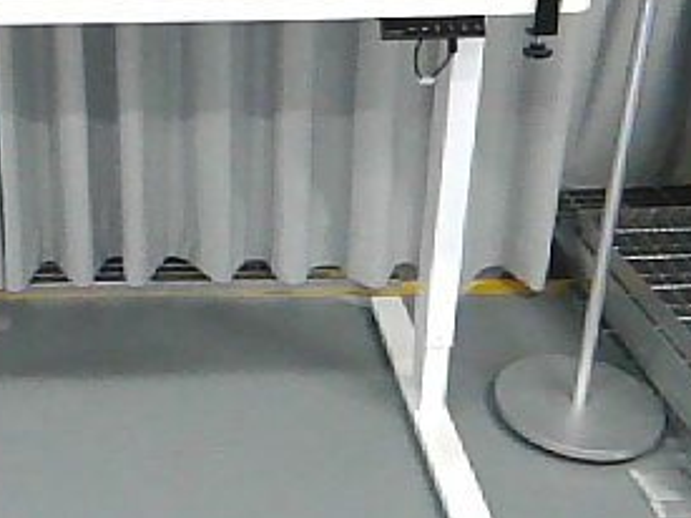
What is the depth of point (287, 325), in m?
2.40
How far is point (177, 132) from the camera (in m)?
2.35
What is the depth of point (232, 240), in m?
2.41
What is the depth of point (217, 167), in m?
2.31
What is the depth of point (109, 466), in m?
2.04
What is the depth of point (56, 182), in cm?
241.5
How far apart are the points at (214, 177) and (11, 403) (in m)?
0.56
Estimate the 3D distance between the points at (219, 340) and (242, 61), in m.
0.53
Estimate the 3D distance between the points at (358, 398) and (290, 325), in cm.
28.6
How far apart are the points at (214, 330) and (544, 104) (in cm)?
74.8
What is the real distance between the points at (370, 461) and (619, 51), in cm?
100.5
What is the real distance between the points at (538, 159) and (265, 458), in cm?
79.0
